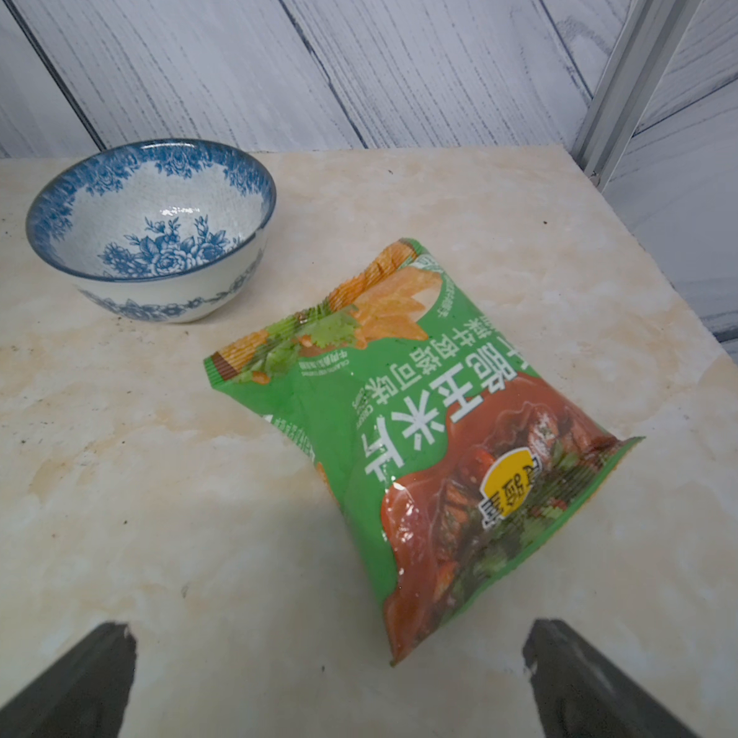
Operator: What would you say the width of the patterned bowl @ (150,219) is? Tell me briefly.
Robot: Close to 4.6 inches.
